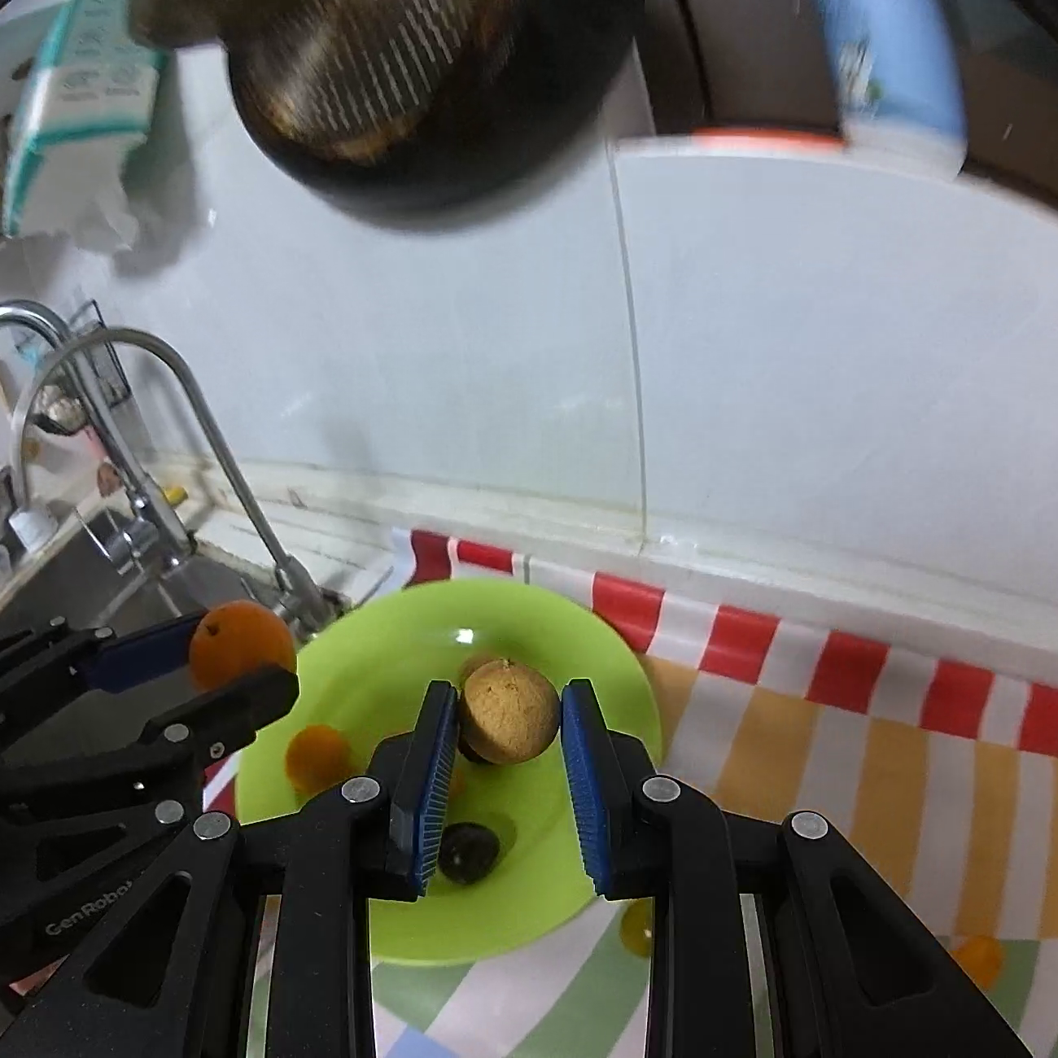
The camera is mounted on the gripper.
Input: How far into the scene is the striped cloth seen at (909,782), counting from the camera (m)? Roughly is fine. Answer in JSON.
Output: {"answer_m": 0.17}
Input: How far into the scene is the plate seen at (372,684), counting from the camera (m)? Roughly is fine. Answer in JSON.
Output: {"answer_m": 0.28}
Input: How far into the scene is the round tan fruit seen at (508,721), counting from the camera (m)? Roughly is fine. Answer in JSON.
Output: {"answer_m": 0.10}
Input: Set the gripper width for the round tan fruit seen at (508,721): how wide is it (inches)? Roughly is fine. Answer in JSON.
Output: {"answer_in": 1}
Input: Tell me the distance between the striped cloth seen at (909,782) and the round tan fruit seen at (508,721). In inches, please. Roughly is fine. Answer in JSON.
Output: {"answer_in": 9}
